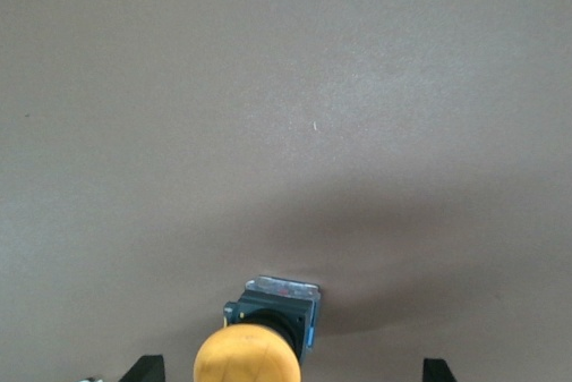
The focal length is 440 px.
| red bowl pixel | Not in view. |
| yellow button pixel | [246, 374] |
